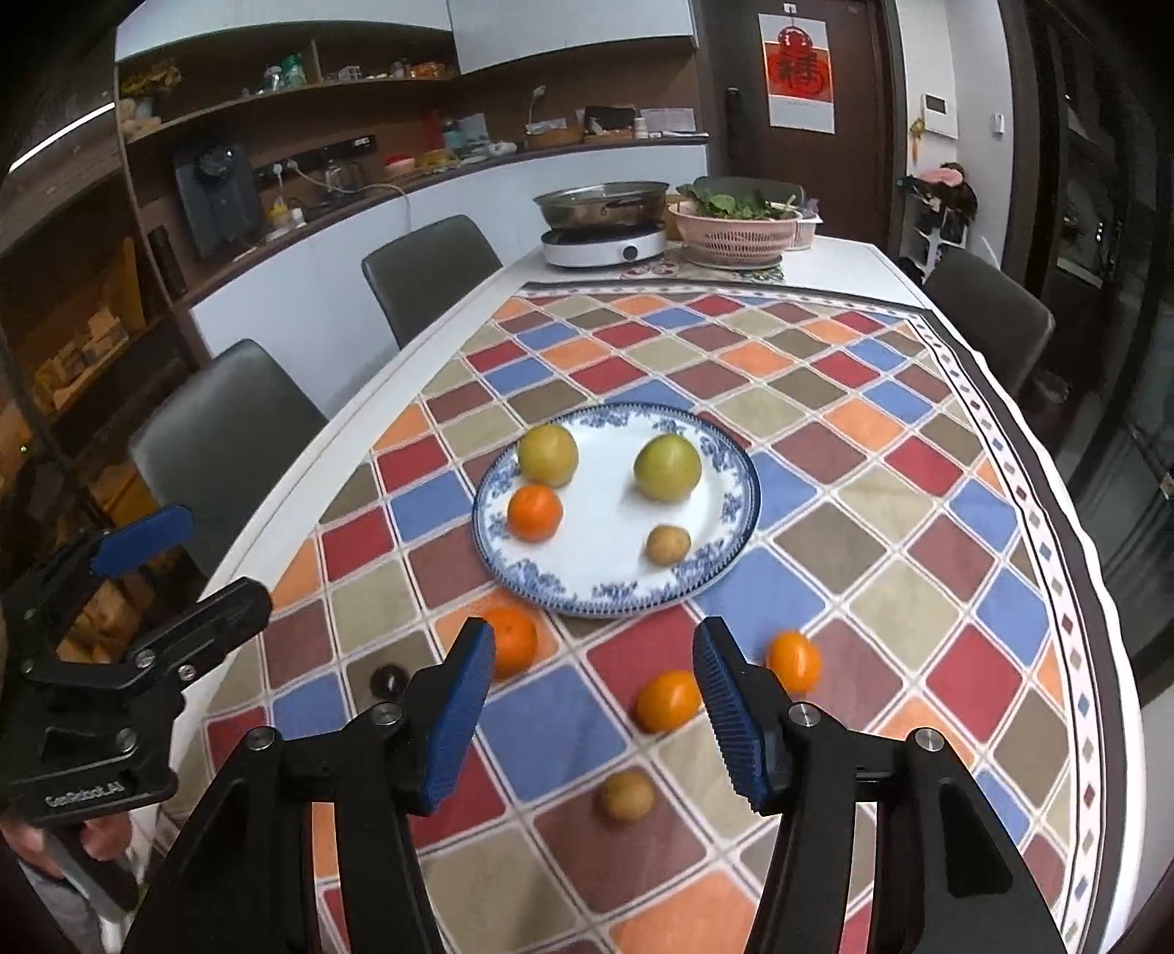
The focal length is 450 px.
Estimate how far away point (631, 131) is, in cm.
149.6
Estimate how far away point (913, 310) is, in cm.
56.4
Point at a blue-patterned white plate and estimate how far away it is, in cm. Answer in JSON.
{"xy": [593, 568], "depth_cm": 30.4}
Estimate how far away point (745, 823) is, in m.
0.18
